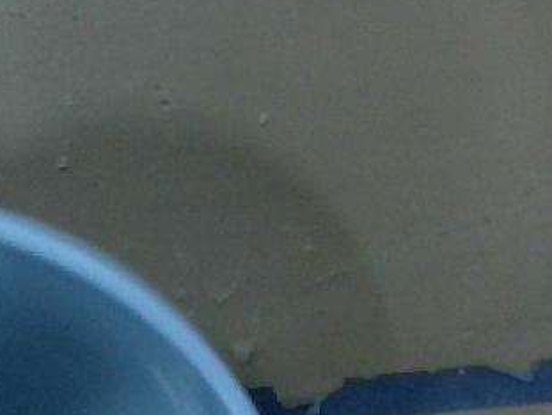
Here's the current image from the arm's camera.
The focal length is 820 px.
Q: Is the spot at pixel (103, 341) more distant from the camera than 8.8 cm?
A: Yes.
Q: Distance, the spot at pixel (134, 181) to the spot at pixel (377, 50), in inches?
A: It comes to 2.5 in.
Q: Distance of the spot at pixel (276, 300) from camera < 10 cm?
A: No.
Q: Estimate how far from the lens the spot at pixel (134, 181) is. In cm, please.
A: Estimated at 19.4 cm.
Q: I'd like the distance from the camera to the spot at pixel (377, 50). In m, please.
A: That's 0.192 m.
